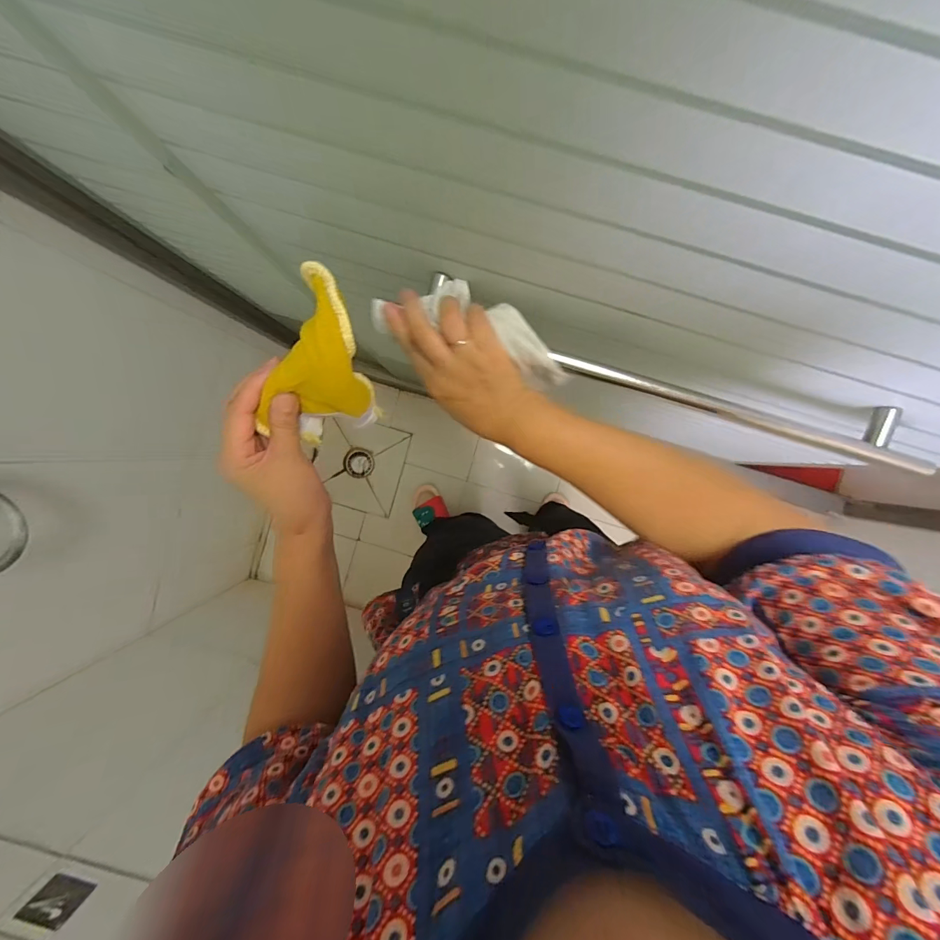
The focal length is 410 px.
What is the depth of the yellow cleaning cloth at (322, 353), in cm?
29.5
